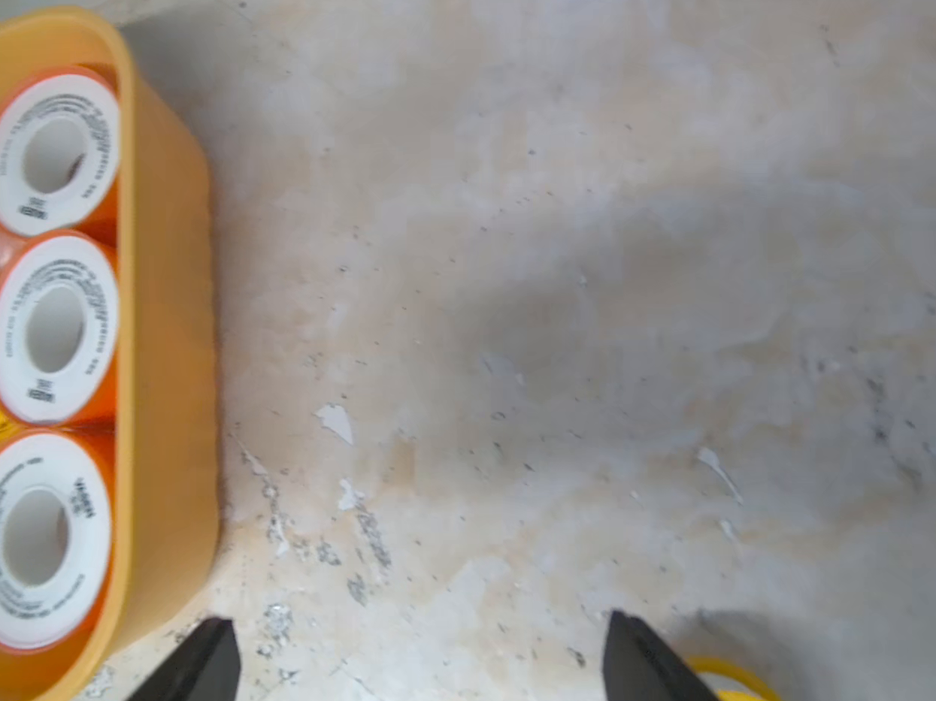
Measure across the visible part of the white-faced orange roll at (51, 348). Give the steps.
Physical size ≈ 7.0 cm
Opposite edges: (49, 425), (56, 232)
Size in the image = sqrt((56 - 49)^2 + (425 - 232)^2) = 193 px
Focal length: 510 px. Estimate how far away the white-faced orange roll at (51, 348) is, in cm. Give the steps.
Distance = focal length * physical size / size in the image = 510 * 7.0 / 193 = 18.5 cm
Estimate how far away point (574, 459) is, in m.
0.188
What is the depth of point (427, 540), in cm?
19.6
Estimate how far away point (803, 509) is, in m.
0.168
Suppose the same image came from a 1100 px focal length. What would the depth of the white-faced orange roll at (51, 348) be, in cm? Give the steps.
Distance = focal length * physical size / size in the image = 1100 * 7.0 / 193 = 39.9 cm
